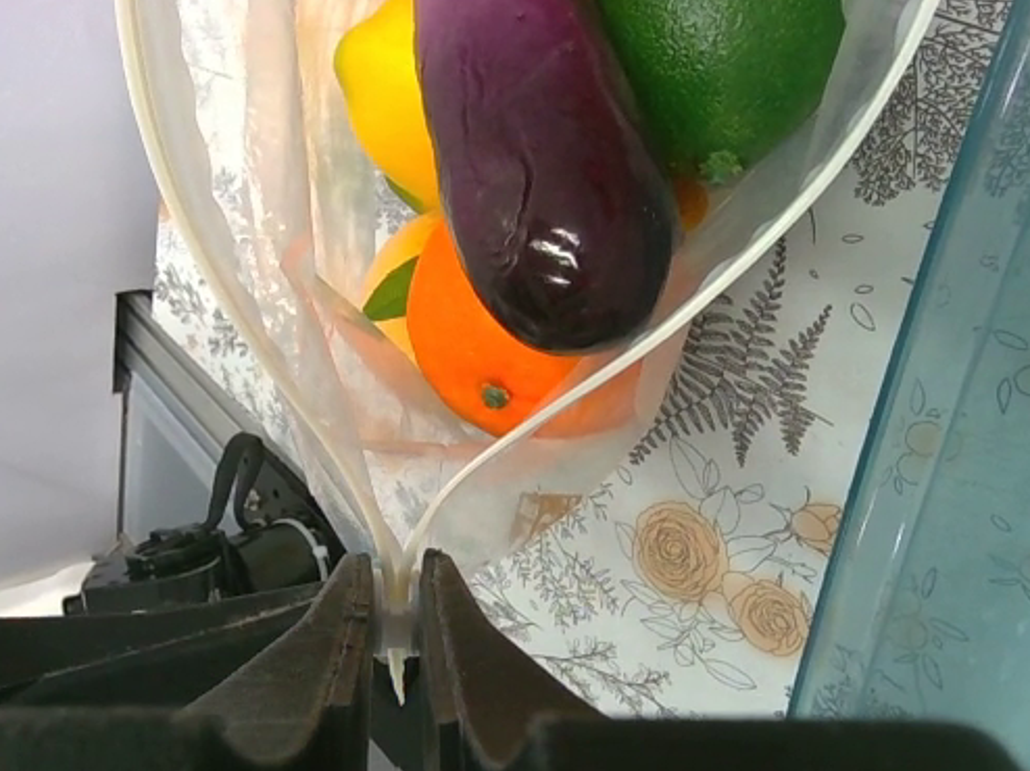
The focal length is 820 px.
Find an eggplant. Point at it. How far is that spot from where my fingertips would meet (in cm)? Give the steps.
Where the fingertips would meet: pixel (399, 571), depth ≈ 14.9 cm
Eggplant: pixel (561, 215), depth ≈ 14.7 cm
Ahead = object depth - fingertip depth = 14.7 - 14.9 = -0.2 cm
Right of the fingertips ≈ 2.9 cm
Down from the fingertips ≈ -6.4 cm
Distance = √(ahead² + right² + down²) = √((-0.2)² + 2.9² + (-6.4)²) = 7.0 cm
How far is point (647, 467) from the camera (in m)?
0.314
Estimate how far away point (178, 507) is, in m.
0.680
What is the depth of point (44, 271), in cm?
62.0
